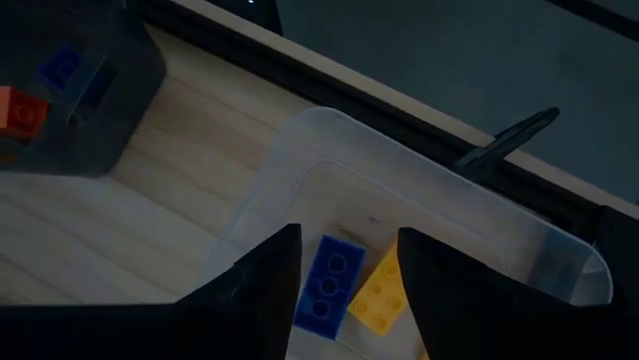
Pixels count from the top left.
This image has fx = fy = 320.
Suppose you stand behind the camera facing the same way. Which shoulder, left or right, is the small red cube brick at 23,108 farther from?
Right

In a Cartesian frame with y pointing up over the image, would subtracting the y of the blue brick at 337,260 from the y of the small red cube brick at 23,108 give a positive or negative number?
Positive

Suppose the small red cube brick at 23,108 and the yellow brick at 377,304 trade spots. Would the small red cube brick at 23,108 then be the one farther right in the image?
Yes

